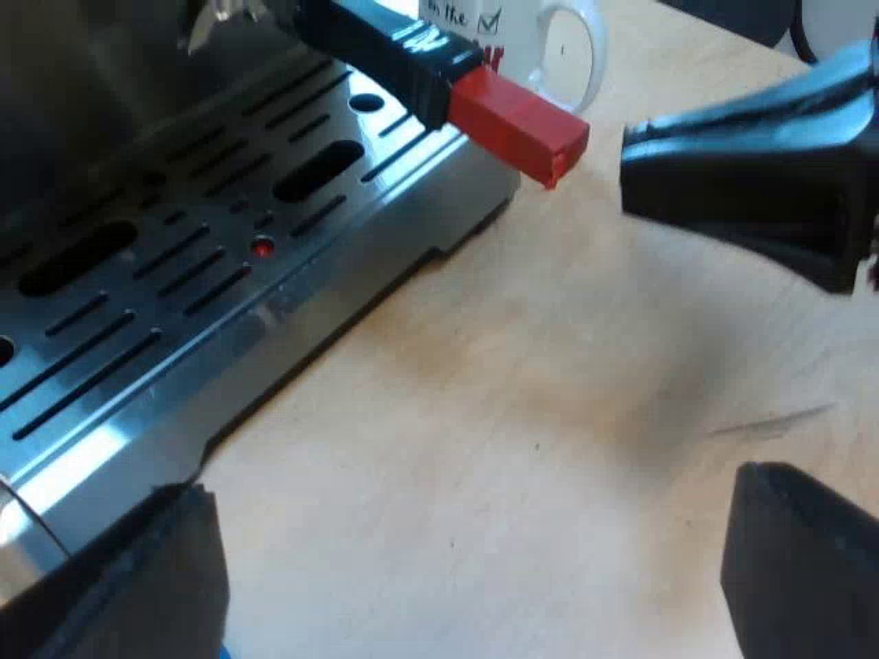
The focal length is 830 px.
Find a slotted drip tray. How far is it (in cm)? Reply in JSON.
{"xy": [194, 268], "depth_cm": 36.0}
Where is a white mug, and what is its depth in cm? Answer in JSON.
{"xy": [511, 28], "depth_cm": 47.5}
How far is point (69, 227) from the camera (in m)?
0.369
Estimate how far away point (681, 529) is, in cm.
36.1
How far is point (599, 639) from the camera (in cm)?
32.8
